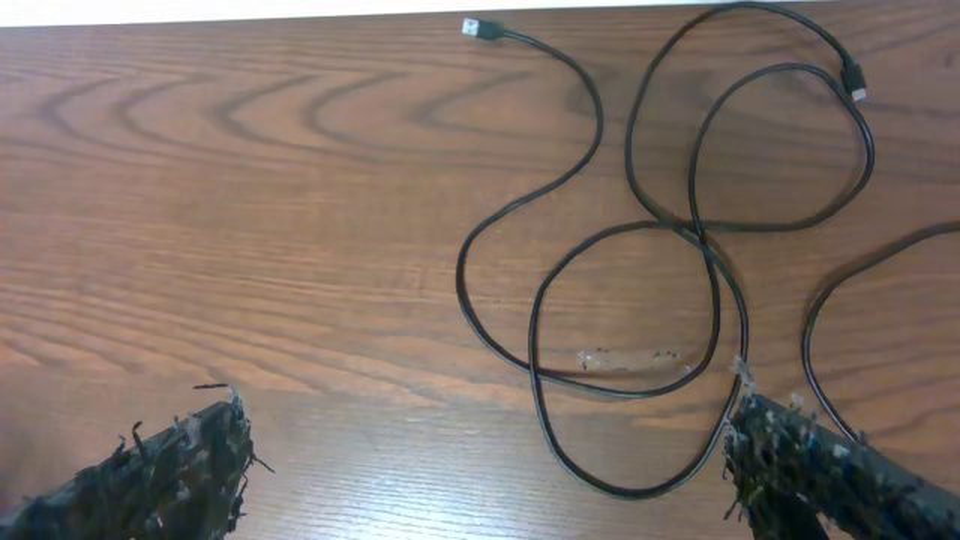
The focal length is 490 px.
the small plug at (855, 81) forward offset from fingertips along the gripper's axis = 33.0 cm
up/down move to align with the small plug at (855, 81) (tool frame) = 4.7 cm up
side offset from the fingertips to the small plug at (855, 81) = 29.2 cm right
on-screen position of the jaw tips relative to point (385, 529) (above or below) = above
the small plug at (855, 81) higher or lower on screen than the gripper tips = higher
